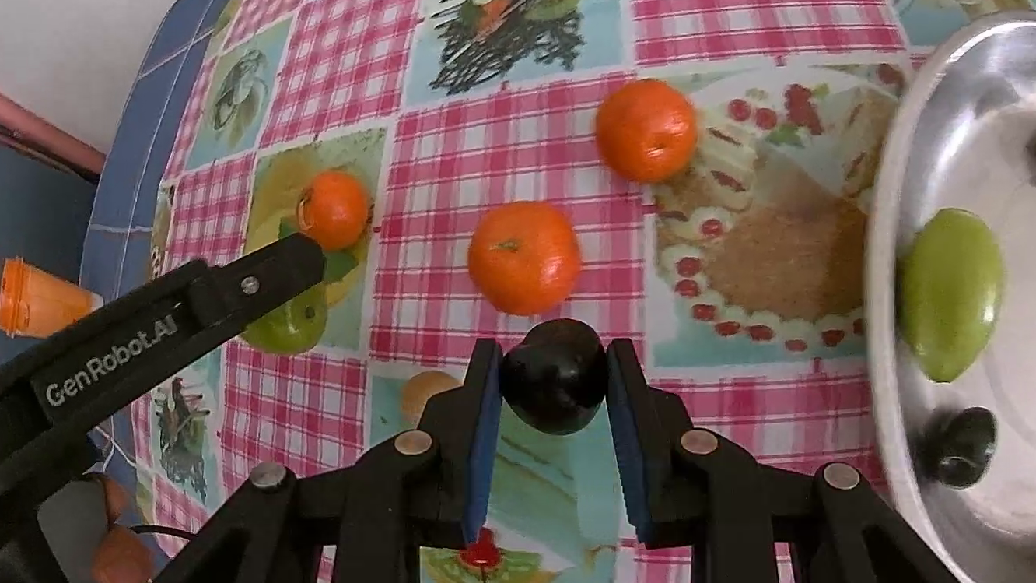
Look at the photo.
Q1. Would a person carrying the green fruit seen at (293, 326) over to the tangerine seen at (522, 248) have to move it toward the right or the left side of the photo?
A1. right

Q2. Does the tangerine measure wider than 5.9 centimetres? Return a boolean.
A2. False

